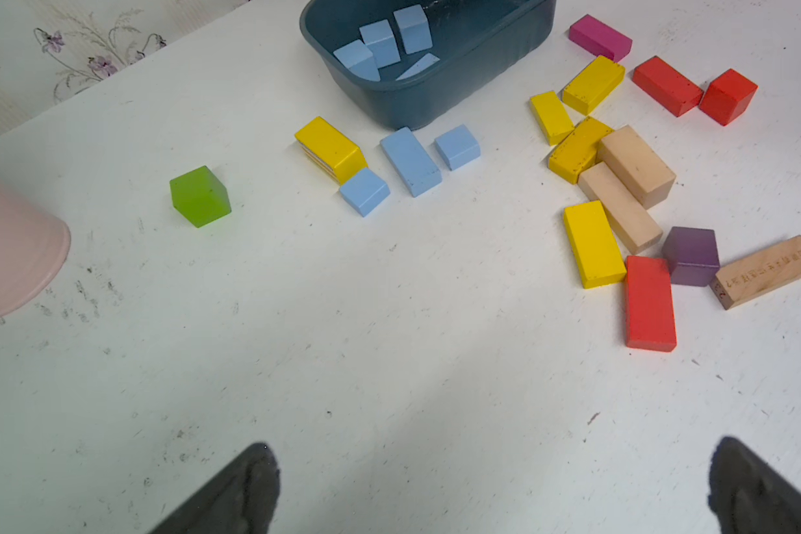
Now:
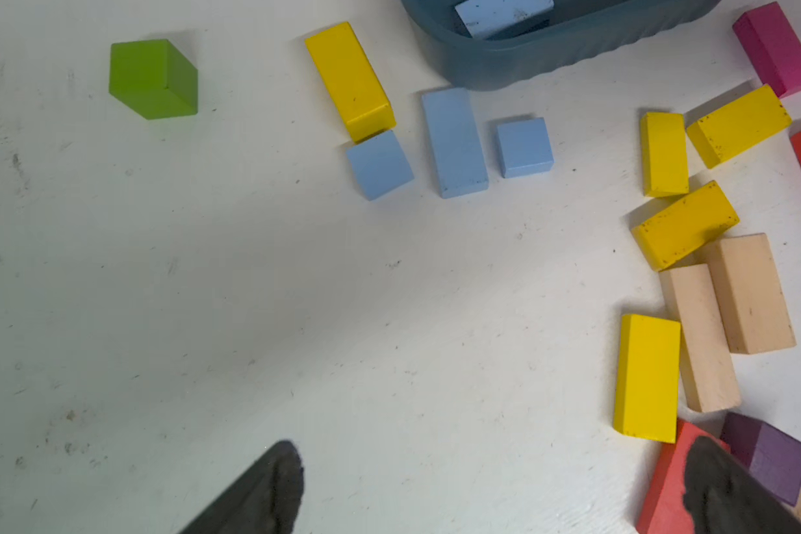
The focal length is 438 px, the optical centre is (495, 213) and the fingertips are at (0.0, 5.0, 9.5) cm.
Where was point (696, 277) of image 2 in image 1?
[599, 171]
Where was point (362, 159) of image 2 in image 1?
[351, 190]
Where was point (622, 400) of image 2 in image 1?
[580, 262]
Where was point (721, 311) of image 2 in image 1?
[622, 181]
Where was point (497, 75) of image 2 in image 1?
[426, 113]
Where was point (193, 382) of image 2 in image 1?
[268, 376]
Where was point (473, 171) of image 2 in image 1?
[430, 174]
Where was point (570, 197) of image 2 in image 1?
[500, 165]
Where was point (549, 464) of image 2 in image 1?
[547, 329]
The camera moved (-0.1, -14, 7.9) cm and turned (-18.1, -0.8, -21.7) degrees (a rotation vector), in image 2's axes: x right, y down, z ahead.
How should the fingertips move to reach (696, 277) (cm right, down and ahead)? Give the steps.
Match in image 1: (599, 171)
Lens distortion: small
With the camera's turn undone = (599, 171) rotated by (18.1, 0.8, 21.7) degrees = (649, 73)
Parallax in y = 73 - 277 = -204 px
Pixels from centre = 73 - 213 = -140 px
Depth = (focal length × move down - pixels from centre × move ahead) / parallax = (438 × (-14) - (-140) × 7.9) / (-204) = (-6132 - (-1106)) / (-204) = -5026 / (-204) = 24.6 cm
Right of the camera ≈ 11.3 cm
Down from the camera ≈ 3.3 cm
From the fingertips = (right, down, depth) - fingertips = (11.3, 3.3, 24.6) - (0.0, 5.0, 9.5) = (11.3, -1.7, 15.1) cm
Would the fingertips close on that exact spot? no
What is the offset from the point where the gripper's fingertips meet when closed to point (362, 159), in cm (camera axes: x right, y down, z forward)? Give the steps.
Match in image 1: (351, 190)
Lens distortion: small
With the camera's turn undone = (351, 190) rotated by (18.1, 0.8, 21.7) degrees = (393, -9)
Parallax in y = -9 - 159 = -168 px
Pixels from centre = -9 - 213 = -222 px
Depth = (focal length × move down - pixels from centre × move ahead) / parallax = (438 × (-14) - (-222) × 7.9) / (-168) = (-6132 - (-1753.8)) / (-168) = -4378.2 / (-168) = 26.1 cm
Right of the camera ≈ -7.9 cm
Down from the camera ≈ -3.0 cm
From the fingertips = (right, down, depth) - fingertips = (-7.9, -3.0, 26.1) - (0.0, 5.0, 9.5) = (-7.9, -8.0, 16.6) cm
Would the fingertips close on that exact spot? no
